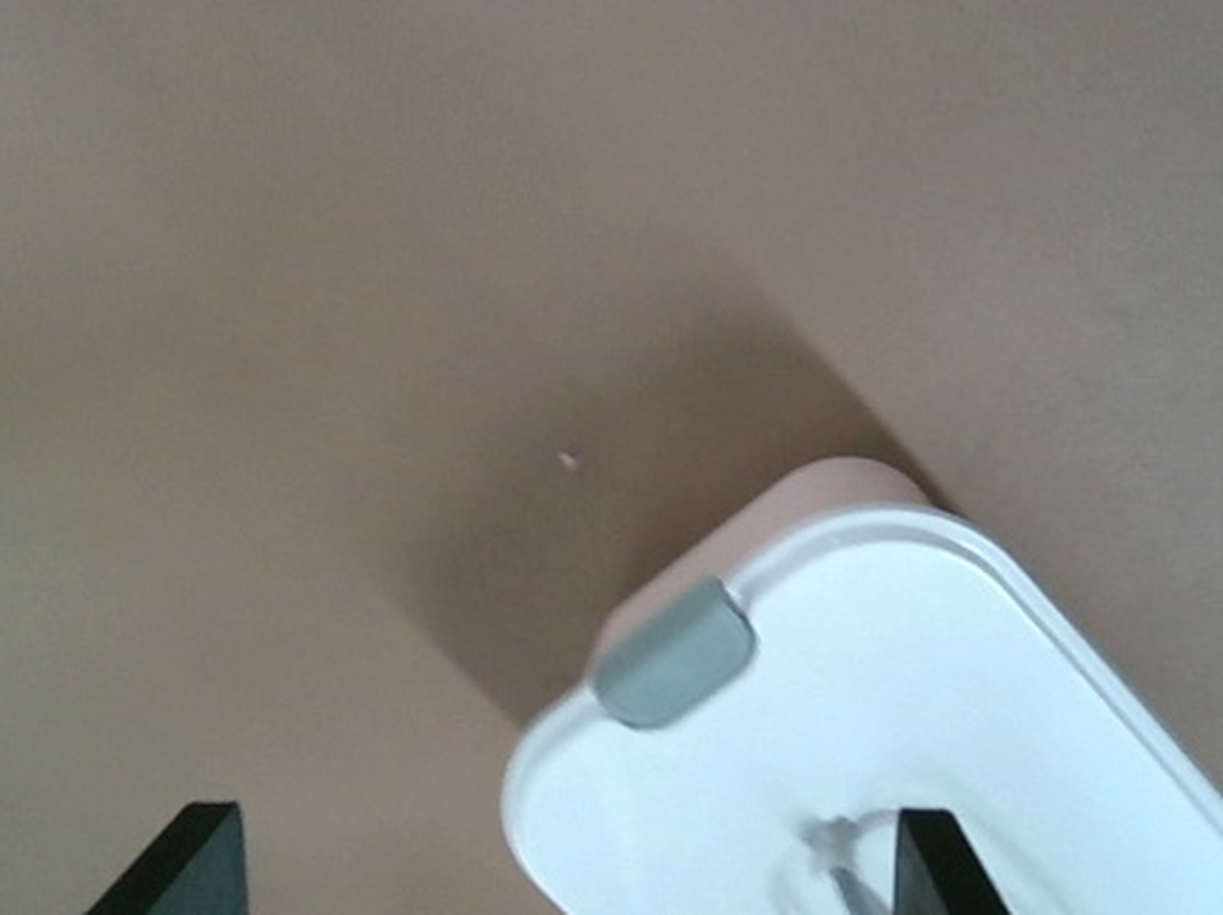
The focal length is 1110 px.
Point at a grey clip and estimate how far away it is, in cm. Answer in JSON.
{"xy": [674, 654], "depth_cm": 41.0}
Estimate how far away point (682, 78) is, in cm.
49.8
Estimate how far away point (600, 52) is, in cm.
49.7
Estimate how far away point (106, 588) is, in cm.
60.6
